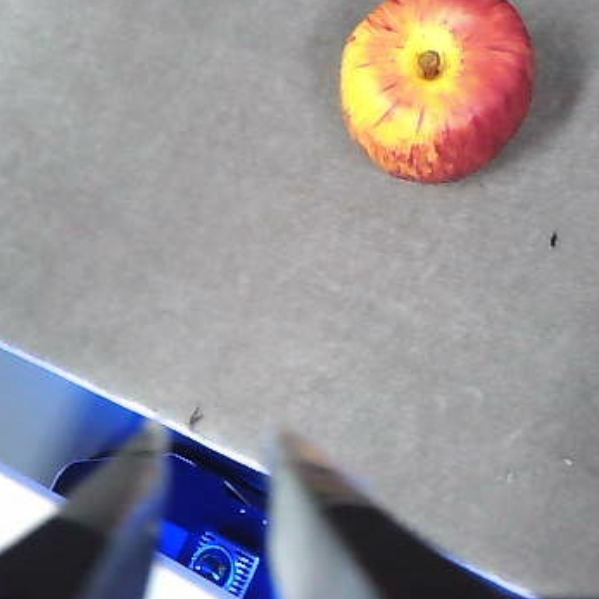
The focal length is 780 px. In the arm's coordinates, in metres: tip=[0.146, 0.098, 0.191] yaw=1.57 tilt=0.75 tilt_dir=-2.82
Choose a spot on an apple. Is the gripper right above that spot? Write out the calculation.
Apple: at (439, 59)
Going straight down, the gripper lands at: (348, 511)
Gap right in the image ≈ 0.047 m
Gap up in the image ≈ 0.152 m
Image right, in the arm's axes = (cos(yaw), sin(yaw)) = (cos(1.57), sin(1.57)) = (0.001, 1.000)
Image up, in the arm's axes = (-sin(yaw), cos(yaw)) = (-1.000, 0.001)
Move = gap right × image right + gap up × image up = 0.047 × (0.001, 1.000) + 0.152 × (-1.000, 0.001) = (-0.152, 0.047) m
New position = tip + move = (0.146, 0.098) + (-0.152, 0.047) = (-0.006, 0.145) m
Distance to move = √((-0.152)² + 0.047²) = 0.159 m
Lined up (within 0.02 m)? 0.159 ≥ 0.02, so no
